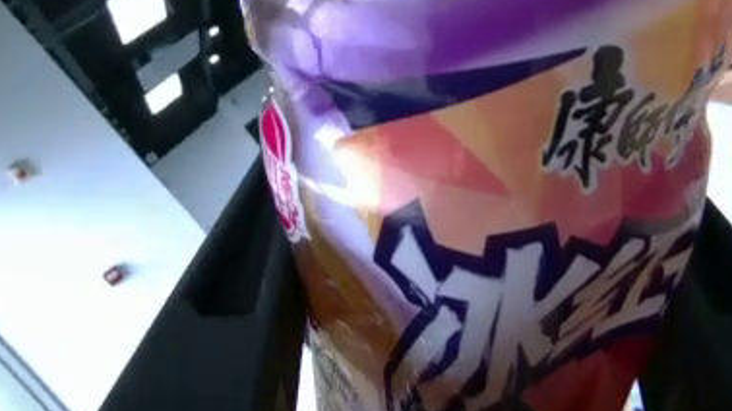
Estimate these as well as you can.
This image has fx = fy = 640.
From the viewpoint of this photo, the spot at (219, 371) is 8cm away.
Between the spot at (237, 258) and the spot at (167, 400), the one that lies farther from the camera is the spot at (237, 258).
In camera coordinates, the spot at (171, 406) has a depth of 7cm.
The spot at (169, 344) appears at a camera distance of 8cm.
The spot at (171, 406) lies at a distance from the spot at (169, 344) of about 1cm.
